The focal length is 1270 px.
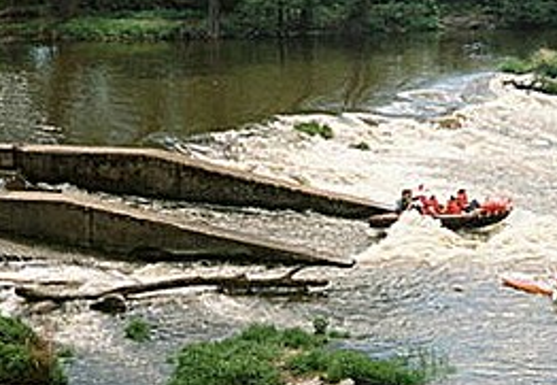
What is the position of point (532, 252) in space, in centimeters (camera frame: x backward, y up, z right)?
(-2174, -103, 440)

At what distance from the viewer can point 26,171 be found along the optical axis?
2707cm

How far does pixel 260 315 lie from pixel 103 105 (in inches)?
700

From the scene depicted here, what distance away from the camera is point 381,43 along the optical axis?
5226cm

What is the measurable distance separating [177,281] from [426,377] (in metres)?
5.24

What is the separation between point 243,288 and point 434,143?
12.3 metres

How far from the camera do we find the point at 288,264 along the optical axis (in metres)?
21.5

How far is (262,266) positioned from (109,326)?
3.78m

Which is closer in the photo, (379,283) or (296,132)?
(379,283)

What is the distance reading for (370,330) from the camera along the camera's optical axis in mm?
18258

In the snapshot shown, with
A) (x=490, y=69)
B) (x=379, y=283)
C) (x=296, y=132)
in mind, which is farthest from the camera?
(x=490, y=69)

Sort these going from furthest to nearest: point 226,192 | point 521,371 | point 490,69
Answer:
1. point 490,69
2. point 226,192
3. point 521,371

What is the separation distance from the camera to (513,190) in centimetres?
2667

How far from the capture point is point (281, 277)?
20593 mm

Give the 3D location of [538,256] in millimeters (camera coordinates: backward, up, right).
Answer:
(-21452, -1092, 4453)

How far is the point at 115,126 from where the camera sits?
106ft

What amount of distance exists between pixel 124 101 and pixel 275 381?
21.4m

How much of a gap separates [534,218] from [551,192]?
2760mm

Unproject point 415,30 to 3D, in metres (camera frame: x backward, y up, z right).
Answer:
(-56.72, 7.24, 6.13)

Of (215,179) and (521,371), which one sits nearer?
(521,371)

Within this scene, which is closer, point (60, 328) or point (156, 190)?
point (60, 328)

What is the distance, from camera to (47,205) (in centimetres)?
2302

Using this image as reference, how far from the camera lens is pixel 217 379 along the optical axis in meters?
16.0
